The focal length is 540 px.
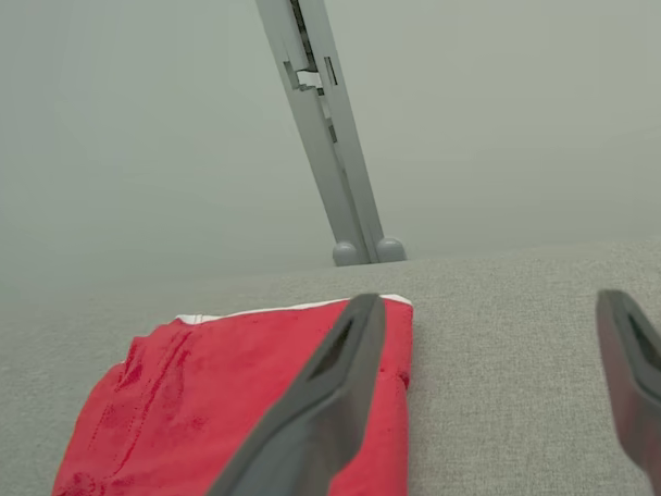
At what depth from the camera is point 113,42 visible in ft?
2.565

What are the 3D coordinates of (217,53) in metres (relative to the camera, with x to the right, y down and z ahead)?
(-0.137, -0.246, 0.747)

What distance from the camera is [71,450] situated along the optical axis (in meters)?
0.295

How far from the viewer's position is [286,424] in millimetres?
82

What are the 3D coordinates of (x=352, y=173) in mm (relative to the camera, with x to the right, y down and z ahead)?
(32, -104, 776)

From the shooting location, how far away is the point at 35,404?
1.391 ft

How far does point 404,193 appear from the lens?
767 millimetres

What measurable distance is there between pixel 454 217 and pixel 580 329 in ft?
1.476

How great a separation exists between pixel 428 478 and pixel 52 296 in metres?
0.480

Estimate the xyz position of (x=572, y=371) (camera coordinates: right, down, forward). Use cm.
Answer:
(14.0, 7.3, 29.3)

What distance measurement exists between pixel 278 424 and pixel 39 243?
3.297 feet

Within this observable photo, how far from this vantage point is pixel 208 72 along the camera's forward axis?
2.503 ft

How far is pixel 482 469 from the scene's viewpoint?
0.257m

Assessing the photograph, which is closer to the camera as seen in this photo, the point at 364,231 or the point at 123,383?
the point at 123,383

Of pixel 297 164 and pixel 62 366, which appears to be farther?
pixel 297 164

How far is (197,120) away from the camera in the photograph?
2.628ft

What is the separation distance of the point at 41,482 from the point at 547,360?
11.87 inches

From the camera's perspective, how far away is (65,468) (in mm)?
289

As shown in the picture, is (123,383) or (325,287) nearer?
(123,383)

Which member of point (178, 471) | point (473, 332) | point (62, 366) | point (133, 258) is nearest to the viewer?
point (178, 471)

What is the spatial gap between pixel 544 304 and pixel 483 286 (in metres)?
0.057

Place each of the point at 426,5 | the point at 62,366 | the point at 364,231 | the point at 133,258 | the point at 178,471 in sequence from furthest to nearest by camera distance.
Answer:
the point at 133,258 → the point at 364,231 → the point at 426,5 → the point at 62,366 → the point at 178,471

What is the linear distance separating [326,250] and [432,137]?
0.248 metres
